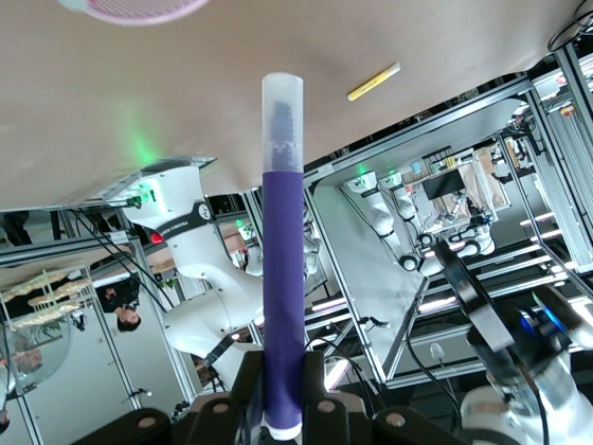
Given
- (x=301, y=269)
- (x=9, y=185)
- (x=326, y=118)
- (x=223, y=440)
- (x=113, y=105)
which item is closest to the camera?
(x=223, y=440)

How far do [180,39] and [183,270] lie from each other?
572mm

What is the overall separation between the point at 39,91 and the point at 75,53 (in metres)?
0.082

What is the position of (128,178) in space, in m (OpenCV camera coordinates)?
(-0.359, -0.094, 0.886)

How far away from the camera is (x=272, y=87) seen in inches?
6.07

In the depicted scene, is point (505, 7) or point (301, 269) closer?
point (301, 269)

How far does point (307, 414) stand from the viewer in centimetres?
11.3

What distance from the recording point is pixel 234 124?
0.798 metres

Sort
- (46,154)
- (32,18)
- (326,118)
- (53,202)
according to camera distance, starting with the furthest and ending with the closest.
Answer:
1. (326,118)
2. (53,202)
3. (46,154)
4. (32,18)

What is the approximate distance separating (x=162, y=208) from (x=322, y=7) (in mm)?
555

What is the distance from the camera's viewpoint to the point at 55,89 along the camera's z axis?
0.476 m

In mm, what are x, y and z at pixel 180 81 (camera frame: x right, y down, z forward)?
(-156, -190, 554)

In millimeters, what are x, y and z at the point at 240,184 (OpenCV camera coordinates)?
(-189, -128, 1406)

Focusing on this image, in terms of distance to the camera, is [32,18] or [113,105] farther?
[113,105]

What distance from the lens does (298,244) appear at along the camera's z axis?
0.149 meters

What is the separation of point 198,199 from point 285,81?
2.635ft

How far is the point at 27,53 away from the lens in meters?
0.401

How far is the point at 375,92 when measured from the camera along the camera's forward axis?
934 millimetres

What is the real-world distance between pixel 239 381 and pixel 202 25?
1.402ft

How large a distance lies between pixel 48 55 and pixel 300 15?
28.3cm

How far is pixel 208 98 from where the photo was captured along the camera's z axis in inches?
25.01

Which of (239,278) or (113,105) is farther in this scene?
(239,278)

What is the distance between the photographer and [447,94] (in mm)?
1237
